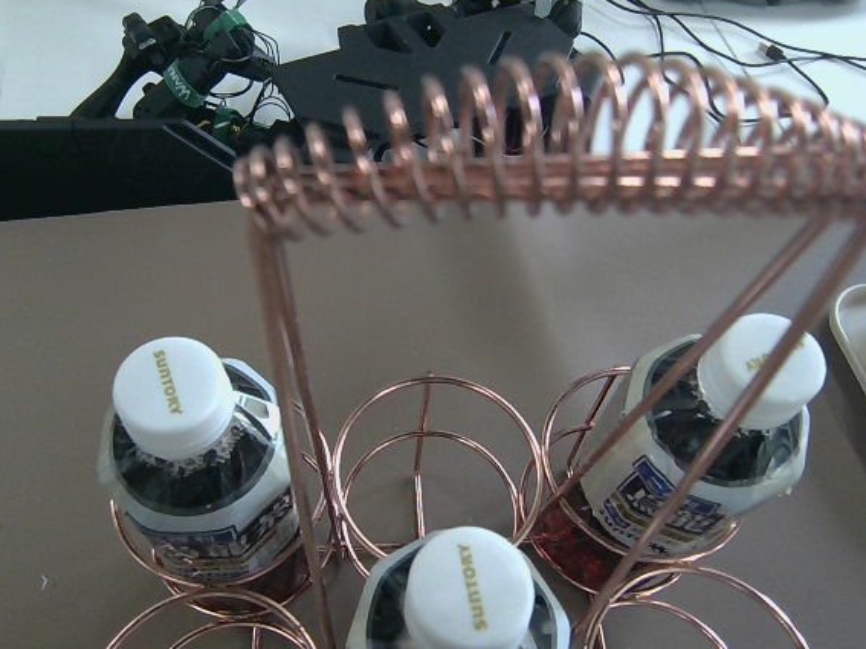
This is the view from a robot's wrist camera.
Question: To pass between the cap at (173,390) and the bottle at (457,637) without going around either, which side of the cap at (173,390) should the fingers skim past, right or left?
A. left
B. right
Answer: B

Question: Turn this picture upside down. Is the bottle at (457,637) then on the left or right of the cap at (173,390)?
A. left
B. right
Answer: A

